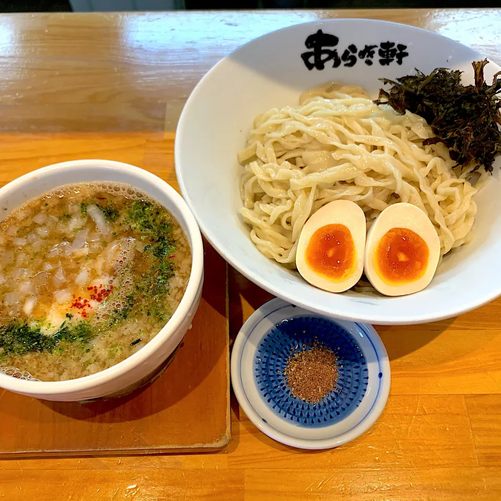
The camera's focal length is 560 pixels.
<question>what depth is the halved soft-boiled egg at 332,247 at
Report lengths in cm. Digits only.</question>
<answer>34.8</answer>
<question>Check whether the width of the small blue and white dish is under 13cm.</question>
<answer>Yep.</answer>
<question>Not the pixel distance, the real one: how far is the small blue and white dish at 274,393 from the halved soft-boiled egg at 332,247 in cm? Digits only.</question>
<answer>9.6</answer>
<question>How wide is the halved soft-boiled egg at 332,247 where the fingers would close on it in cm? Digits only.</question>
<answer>4.1</answer>
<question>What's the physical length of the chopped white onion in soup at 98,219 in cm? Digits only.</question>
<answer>2.0</answer>
